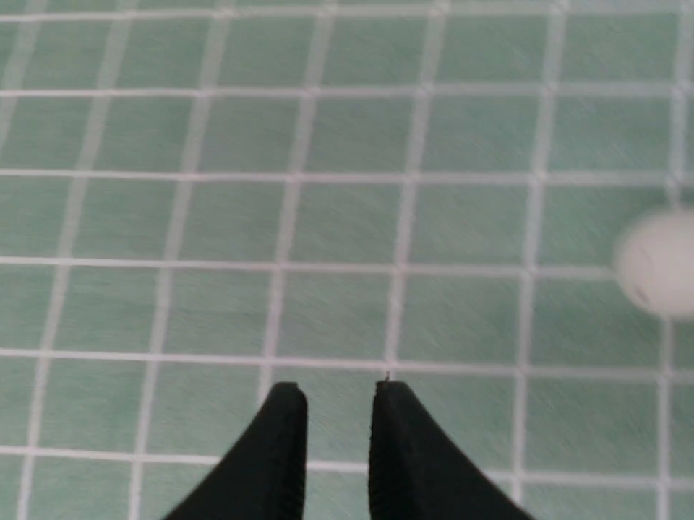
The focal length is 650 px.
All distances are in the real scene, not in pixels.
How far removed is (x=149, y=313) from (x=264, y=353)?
0.056 m

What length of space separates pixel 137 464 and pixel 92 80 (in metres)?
0.188

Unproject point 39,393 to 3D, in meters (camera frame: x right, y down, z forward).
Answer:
(-0.134, 0.058, 0.281)

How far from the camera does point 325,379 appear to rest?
265mm

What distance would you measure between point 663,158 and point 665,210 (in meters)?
0.023

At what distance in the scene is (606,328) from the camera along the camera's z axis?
10.04 inches

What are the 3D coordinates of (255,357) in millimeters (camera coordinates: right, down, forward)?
(-38, 41, 272)

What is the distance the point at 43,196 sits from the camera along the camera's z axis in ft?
1.010

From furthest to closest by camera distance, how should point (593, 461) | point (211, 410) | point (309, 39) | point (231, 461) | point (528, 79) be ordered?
point (309, 39) → point (528, 79) → point (211, 410) → point (593, 461) → point (231, 461)

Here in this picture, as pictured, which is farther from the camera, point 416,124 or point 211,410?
point 416,124

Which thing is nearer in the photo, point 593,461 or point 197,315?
point 593,461

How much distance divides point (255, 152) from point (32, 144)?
0.114 metres

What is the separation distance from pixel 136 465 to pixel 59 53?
8.30 inches

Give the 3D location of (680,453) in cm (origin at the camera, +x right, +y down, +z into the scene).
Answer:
(12.0, 7.0, 24.0)

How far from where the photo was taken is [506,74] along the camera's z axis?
0.294 meters

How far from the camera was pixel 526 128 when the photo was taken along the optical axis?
0.933 feet

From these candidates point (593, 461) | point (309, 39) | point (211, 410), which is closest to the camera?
point (593, 461)

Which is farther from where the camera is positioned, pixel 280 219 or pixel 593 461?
pixel 280 219

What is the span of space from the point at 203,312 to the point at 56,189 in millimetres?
99

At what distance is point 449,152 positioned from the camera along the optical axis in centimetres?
28.6

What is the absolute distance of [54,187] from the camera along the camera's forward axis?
30.8cm

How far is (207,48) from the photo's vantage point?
1.053 ft

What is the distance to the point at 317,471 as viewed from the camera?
25.6cm
